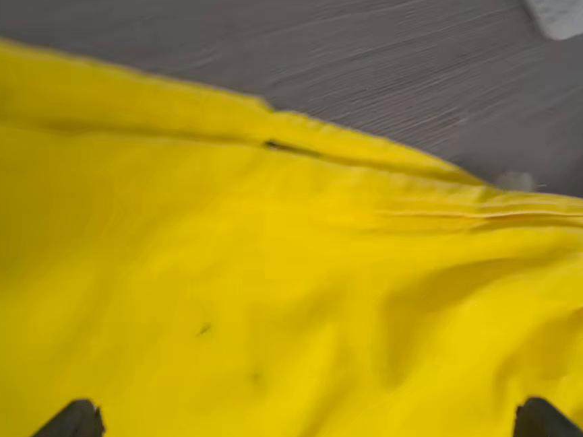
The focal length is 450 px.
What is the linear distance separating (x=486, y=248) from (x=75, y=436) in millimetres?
266

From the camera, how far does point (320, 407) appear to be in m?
0.26

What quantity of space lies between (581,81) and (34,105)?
48.5 centimetres

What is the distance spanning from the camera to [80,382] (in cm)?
23.5

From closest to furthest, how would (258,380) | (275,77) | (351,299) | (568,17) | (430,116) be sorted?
1. (258,380)
2. (351,299)
3. (275,77)
4. (430,116)
5. (568,17)

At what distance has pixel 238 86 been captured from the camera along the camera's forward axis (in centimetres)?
30.6

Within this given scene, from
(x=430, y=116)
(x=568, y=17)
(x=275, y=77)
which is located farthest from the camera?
(x=568, y=17)

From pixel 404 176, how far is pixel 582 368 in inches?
6.14

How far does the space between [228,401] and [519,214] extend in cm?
21.5

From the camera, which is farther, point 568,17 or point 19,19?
point 568,17

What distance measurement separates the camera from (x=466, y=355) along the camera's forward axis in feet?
0.93

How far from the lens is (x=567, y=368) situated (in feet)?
0.95

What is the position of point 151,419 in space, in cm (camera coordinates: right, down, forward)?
(-7.0, 9.3, 24.0)

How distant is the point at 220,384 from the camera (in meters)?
0.25

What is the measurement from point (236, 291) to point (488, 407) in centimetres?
17.0

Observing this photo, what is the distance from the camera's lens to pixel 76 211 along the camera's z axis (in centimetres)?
24.8

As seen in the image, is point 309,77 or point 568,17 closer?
point 309,77

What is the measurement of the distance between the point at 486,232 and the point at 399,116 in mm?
108

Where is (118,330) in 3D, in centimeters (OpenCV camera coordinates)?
(-9.0, 5.3, 24.4)

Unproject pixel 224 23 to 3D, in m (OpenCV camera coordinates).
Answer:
(-0.047, -0.132, 0.314)

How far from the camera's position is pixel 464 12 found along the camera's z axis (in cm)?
40.5

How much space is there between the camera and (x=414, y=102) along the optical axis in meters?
0.36
